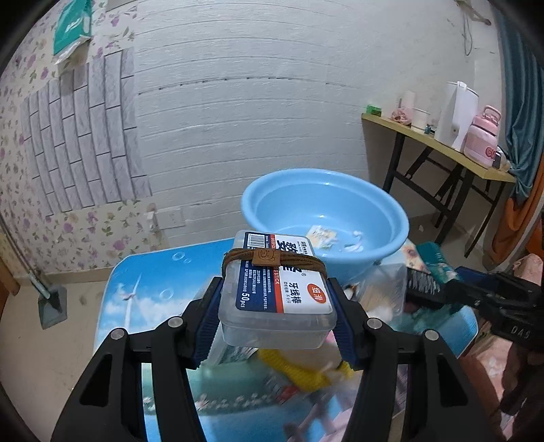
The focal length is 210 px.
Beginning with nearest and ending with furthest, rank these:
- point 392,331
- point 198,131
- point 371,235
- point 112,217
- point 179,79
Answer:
point 392,331
point 371,235
point 179,79
point 198,131
point 112,217

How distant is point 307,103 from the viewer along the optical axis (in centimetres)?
66.7

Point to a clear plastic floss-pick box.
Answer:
(277, 296)

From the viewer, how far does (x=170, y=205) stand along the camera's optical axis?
2.502ft

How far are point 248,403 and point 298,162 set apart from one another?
0.803m

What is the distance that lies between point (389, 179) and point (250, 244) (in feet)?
3.094

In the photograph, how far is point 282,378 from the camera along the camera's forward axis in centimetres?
15.0

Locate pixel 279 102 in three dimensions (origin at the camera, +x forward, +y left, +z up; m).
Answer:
(0.643, -0.024, 0.441)

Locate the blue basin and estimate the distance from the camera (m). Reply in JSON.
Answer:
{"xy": [326, 221], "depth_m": 0.401}

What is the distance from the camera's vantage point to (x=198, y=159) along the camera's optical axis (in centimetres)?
69.2

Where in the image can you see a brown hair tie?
(272,262)

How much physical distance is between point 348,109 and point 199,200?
71.2 centimetres

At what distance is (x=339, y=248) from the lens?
1.124 ft

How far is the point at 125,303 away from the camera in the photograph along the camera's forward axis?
0.786 feet

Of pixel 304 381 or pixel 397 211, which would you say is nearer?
pixel 304 381

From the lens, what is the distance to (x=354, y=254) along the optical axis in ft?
0.668

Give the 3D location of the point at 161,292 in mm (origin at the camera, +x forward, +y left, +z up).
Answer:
(265, 164, -96)

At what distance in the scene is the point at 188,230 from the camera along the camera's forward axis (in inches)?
33.81

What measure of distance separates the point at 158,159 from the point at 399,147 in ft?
3.207

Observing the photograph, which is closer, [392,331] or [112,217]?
[392,331]
